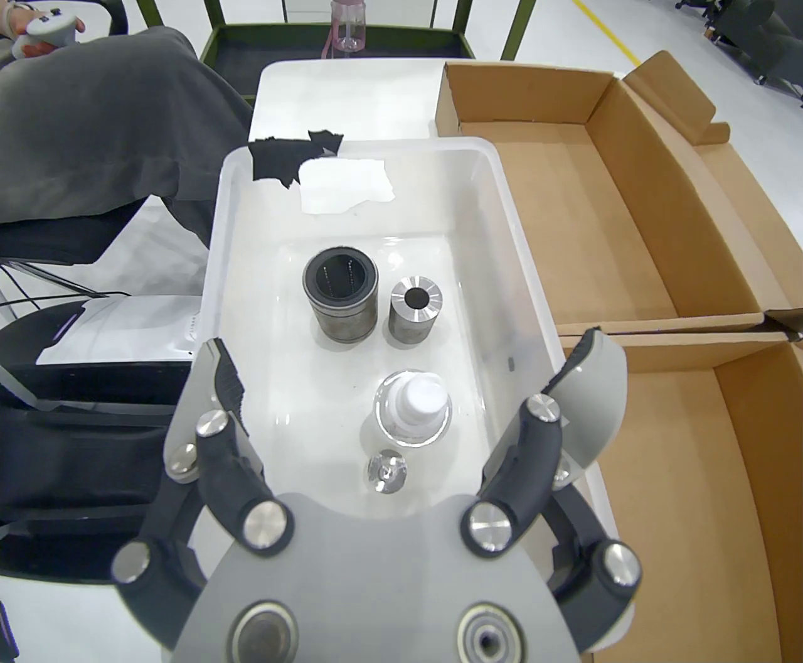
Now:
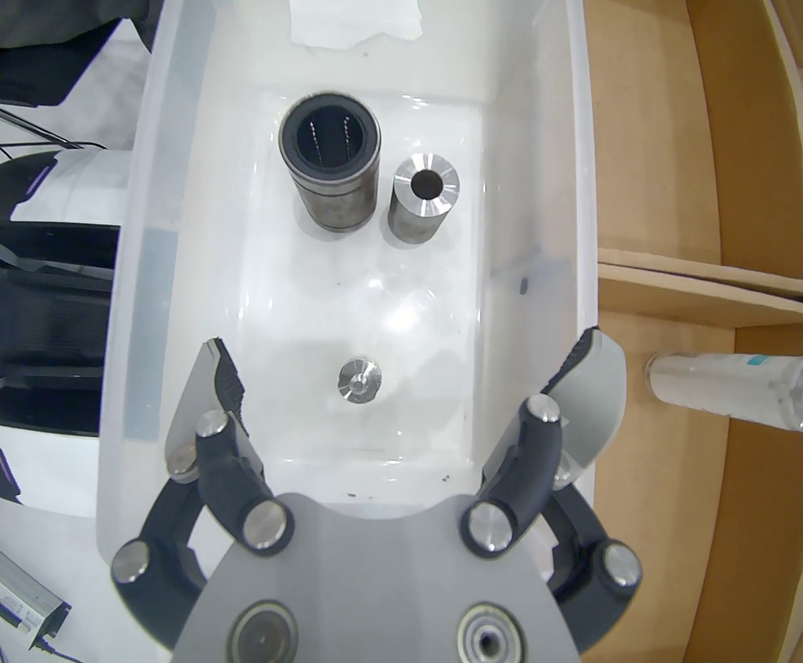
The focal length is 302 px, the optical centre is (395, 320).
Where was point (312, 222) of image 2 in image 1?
[327, 338]
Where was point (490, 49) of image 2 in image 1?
[446, 199]
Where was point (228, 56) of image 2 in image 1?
[255, 226]
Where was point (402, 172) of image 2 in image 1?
[396, 292]
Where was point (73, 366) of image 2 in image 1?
[83, 507]
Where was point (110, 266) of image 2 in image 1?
[126, 400]
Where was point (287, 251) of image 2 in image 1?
[306, 365]
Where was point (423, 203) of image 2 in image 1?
[415, 312]
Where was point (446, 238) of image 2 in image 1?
[440, 336]
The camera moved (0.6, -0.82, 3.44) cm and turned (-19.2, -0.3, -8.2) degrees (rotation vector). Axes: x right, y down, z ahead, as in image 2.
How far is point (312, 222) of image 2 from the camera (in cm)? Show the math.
Same point in image 1: (327, 338)
Lens distortion: small
Without the rotation = (327, 338) rotated by (19.2, 0.3, 8.2) degrees = (331, 225)
Shift in x = 331 − 312 = 19 px
Pixels from centre = 331 − 395 = -64 px
Depth = (focal length × move right − pixels from centre × move ahead) ÷ shift = (302 × 0.6 − (-64) × 3.44) ÷ 19 = (181.2 − (-220.16)) ÷ 19 = 401.36 ÷ 19 = 21.1 cm
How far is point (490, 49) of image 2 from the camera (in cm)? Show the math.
Same point in image 1: (446, 199)
Lens distortion: too large to triangulate
Depth ≈ 18.3 cm
